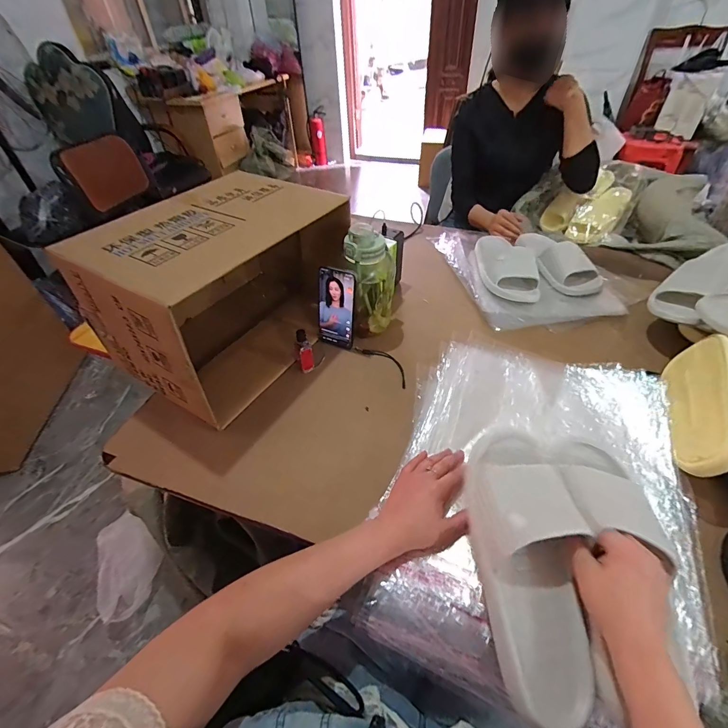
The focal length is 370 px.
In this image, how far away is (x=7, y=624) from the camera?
3.321 ft

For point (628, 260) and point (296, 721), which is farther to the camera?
point (628, 260)

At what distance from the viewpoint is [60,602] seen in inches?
41.32

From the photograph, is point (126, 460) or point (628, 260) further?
point (628, 260)

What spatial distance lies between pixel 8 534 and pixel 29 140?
158.4cm

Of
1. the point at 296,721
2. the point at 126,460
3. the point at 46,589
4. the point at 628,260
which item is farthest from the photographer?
the point at 46,589

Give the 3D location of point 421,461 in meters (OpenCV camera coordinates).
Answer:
(0.081, 0.138, 0.520)

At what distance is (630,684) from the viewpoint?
1.002 ft

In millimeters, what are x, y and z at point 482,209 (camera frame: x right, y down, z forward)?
(359, -469, 1112)

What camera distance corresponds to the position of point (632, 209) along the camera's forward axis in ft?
3.527

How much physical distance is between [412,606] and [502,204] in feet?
4.017

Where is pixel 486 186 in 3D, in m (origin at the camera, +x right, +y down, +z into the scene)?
(0.405, -0.583, 1.209)

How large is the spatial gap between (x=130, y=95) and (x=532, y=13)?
6.903ft

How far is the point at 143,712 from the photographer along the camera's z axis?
26.0cm

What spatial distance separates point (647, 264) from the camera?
3.068ft

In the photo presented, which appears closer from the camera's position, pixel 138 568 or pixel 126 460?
pixel 126 460

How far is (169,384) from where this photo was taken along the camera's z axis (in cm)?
58.4

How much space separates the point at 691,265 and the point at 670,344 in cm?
15.4

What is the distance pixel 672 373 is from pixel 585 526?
391 mm

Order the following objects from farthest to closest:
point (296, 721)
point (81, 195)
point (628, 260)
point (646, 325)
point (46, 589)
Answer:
point (81, 195), point (46, 589), point (628, 260), point (646, 325), point (296, 721)

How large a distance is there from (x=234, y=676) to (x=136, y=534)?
0.882 meters

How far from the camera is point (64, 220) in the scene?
152.3 centimetres

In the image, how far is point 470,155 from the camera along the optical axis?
116.7cm
